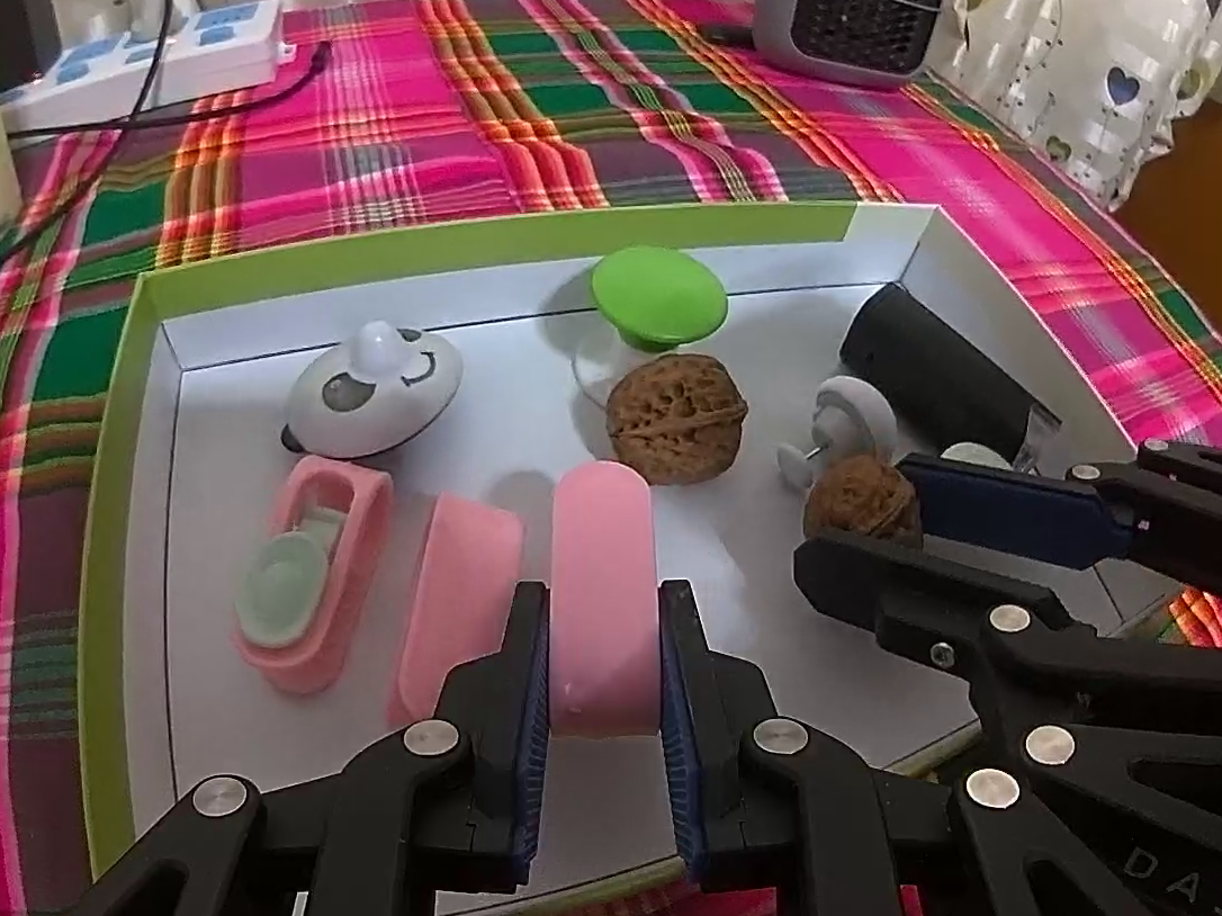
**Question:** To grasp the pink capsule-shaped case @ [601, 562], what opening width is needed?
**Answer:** The pink capsule-shaped case @ [601, 562]: about 1.7 cm.

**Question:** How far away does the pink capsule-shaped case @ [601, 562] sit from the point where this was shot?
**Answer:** The camera is 11.2 cm from the pink capsule-shaped case @ [601, 562].

